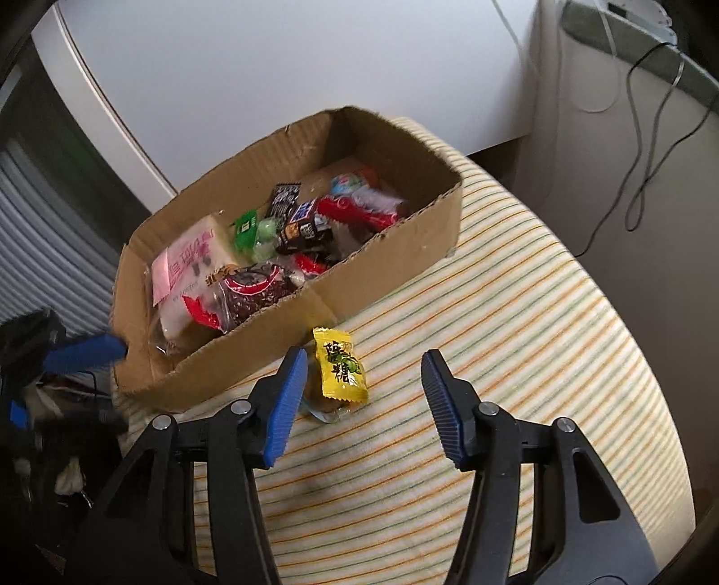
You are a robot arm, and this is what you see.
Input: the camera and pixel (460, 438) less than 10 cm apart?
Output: yes
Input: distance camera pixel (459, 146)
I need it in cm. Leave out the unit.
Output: 42.3
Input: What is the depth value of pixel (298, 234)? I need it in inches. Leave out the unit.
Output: 7.1
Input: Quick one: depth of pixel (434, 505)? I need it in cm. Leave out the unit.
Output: 11.4
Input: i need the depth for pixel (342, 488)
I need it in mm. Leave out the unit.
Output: 130
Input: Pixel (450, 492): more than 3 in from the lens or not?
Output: yes
